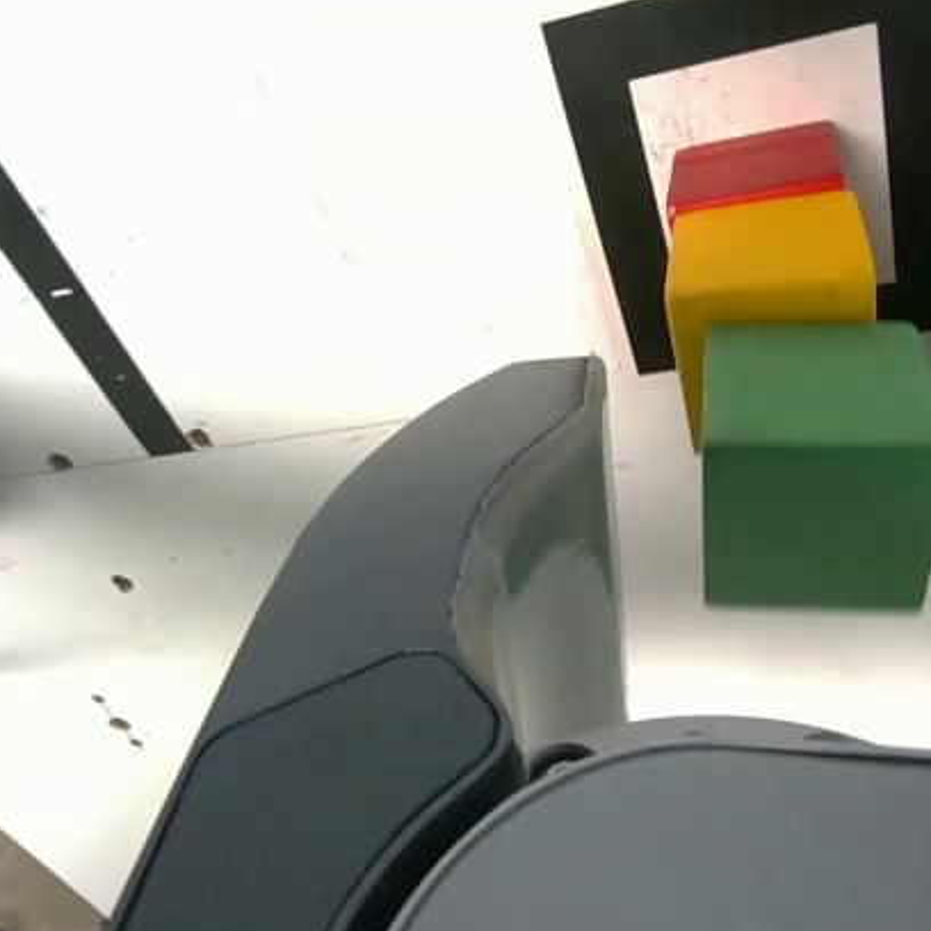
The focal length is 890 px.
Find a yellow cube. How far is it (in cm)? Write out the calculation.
Location: (772, 263)
Opposite edges: (673, 334), (874, 294)
Size in pixels = sqrt((874 - 673)^2 + (334 - 294)^2) = 205 px
Real size: about 3.9 cm
Distance from the camera = focal length * real size / size in pixels = 890 * 3.9 / 205 = 16.9 cm
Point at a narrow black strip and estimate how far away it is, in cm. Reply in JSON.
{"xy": [124, 379], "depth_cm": 31.0}
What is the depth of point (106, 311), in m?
0.292
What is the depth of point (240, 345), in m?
0.294
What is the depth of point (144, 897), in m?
0.060
